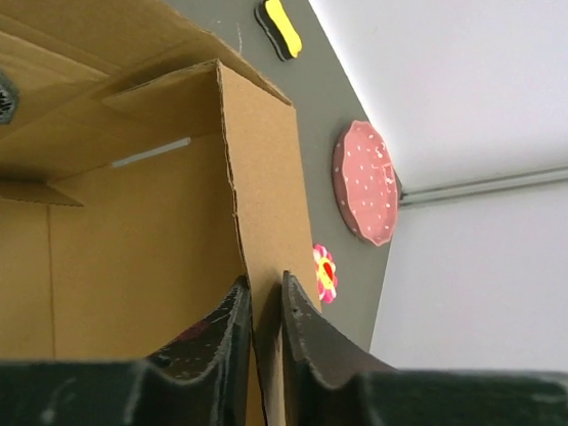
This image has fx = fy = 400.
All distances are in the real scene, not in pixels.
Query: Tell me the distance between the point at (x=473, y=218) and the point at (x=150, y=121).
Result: 69.7 centimeters.
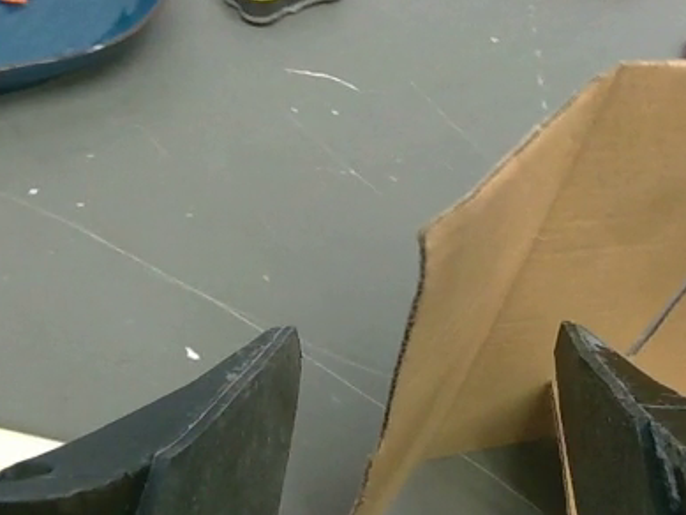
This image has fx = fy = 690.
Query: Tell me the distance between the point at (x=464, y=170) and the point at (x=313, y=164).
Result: 7.8 centimeters.
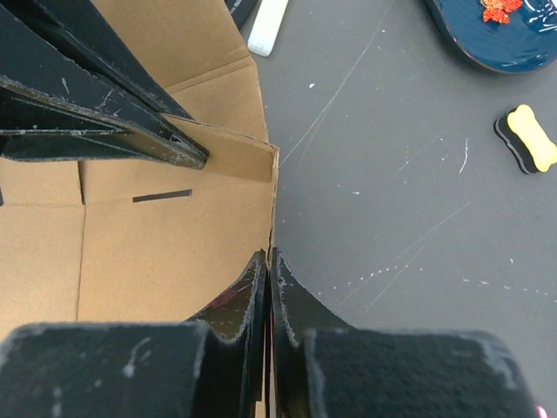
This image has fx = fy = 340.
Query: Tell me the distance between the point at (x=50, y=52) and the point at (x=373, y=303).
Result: 30.0 centimeters.
